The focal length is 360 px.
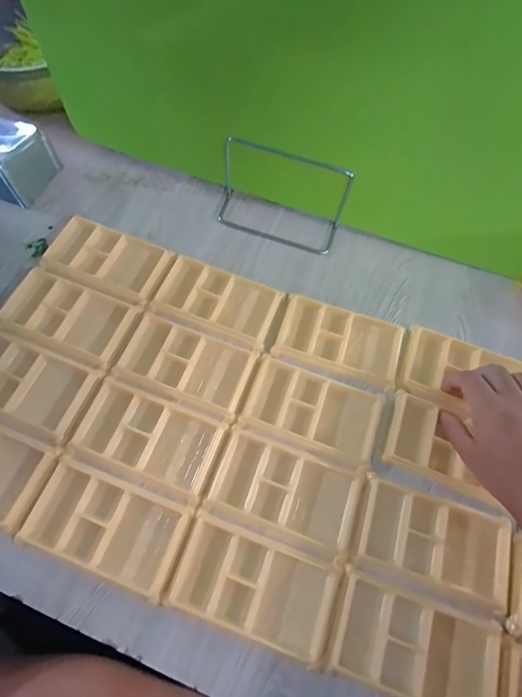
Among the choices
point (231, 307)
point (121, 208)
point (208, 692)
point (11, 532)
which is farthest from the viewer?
point (121, 208)

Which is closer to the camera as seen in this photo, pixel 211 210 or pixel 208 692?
pixel 208 692

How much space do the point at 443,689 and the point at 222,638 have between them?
184 millimetres

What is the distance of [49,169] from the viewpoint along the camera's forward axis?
46.7cm

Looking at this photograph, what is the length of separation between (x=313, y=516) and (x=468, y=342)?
25.8cm

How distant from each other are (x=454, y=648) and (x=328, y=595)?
0.366 ft

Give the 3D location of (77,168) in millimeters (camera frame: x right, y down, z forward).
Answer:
(-248, -243, 486)

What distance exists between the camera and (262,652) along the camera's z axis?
0.296m

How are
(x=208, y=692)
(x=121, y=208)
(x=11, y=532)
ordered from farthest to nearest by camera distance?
(x=121, y=208) > (x=11, y=532) > (x=208, y=692)

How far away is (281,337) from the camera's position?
1.334 feet

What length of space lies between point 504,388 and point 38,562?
440mm

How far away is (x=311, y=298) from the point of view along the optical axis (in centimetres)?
42.3

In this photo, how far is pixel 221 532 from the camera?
327 mm

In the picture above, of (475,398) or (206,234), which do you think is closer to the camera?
(475,398)

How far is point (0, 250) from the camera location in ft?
1.416

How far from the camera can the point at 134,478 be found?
34.4 centimetres

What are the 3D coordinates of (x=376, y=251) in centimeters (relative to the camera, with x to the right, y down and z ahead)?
(14.9, -12.4, 46.1)

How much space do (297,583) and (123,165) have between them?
1.752 feet

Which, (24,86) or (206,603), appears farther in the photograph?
(24,86)

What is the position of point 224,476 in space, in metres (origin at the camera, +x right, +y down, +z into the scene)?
(-0.035, 0.122, 0.344)

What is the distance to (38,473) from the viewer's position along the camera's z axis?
0.332m

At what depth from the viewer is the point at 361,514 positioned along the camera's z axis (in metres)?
0.338

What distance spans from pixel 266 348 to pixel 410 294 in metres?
0.190
